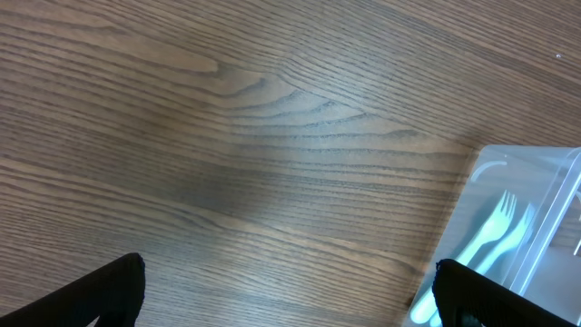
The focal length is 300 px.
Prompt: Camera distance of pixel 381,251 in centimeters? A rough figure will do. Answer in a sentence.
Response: Its depth is about 29 cm.

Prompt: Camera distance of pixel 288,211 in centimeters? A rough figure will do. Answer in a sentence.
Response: Its depth is about 27 cm.

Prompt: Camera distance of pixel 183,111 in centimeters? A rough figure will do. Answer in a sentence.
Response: Its depth is about 24 cm.

